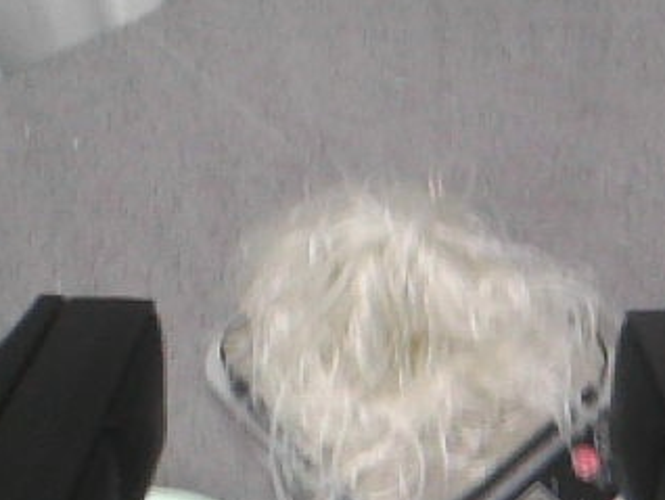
From the camera, how far is the spot at (172, 306)? A rough figure will do. Answer: ~56cm
Work out how far the spot at (105, 478) is from the camera's viewpoint. A rough figure will do. Answer: ~9cm
Which is more close to camera, the spot at (542, 155) or the spot at (3, 362)? Answer: the spot at (3, 362)
please estimate depth for the spot at (84, 469)
A rough figure will do. Answer: ~9cm
Guess how far the spot at (645, 250) is from the lens. A rough figure will do. Answer: ~55cm
